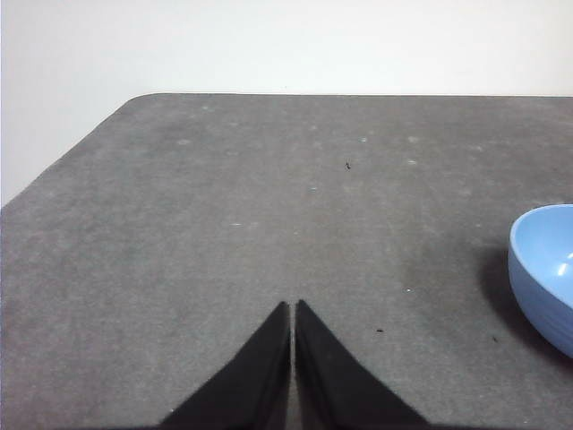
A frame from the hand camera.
Input: What is the projected distance from the fingertips to the blue bowl located at x=542, y=233 along the approach direction, in inches?
Output: Around 6.3 in.
Input: The blue bowl located at x=542, y=233: left or right of the hand?
Output: Right.
